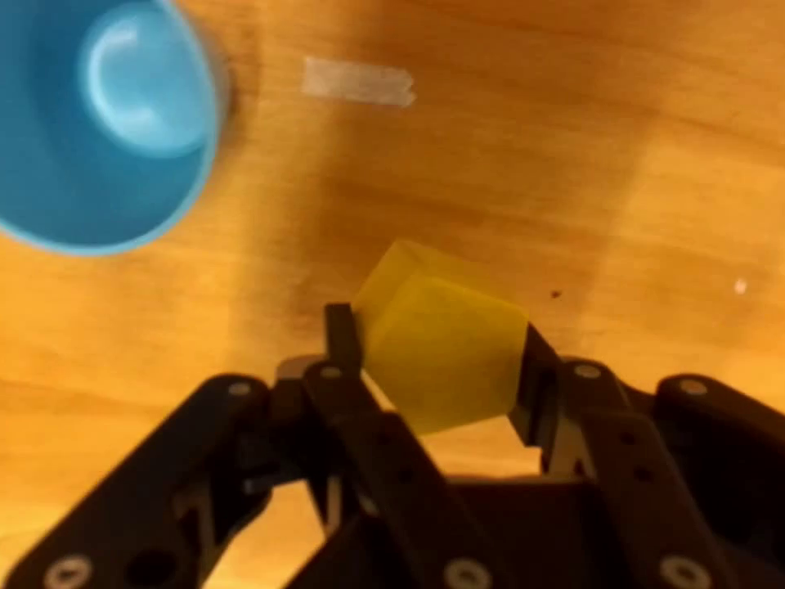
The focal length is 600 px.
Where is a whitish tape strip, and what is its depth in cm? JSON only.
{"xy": [358, 82], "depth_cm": 22.7}
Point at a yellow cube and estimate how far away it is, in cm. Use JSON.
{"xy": [451, 352], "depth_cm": 14.2}
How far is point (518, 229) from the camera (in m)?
0.245
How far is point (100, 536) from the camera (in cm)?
8.1
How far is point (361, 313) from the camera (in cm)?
15.4
